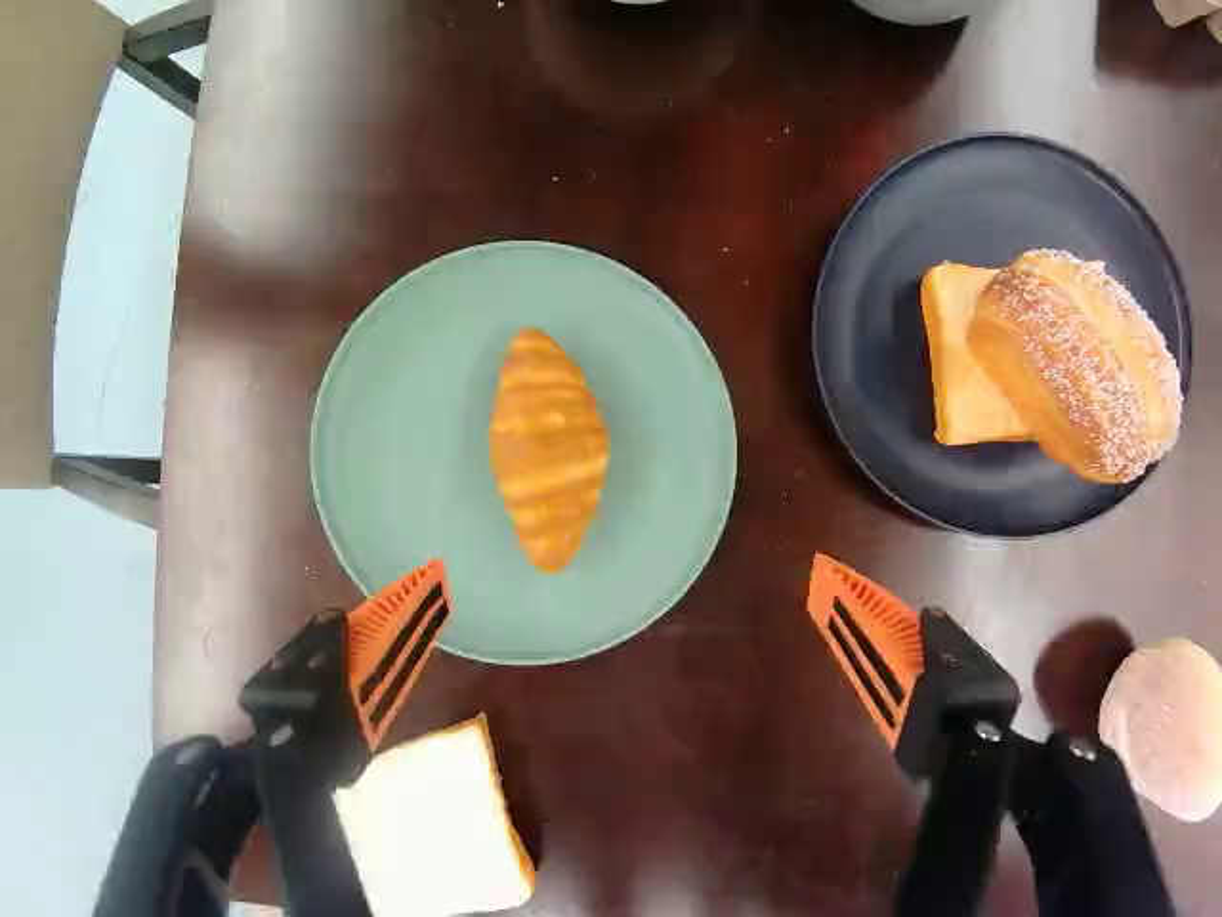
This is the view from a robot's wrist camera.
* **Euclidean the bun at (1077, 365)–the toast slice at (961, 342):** 61 millimeters
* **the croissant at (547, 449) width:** 66 millimeters
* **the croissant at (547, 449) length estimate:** 136 millimeters
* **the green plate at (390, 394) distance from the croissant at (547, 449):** 113 millimeters
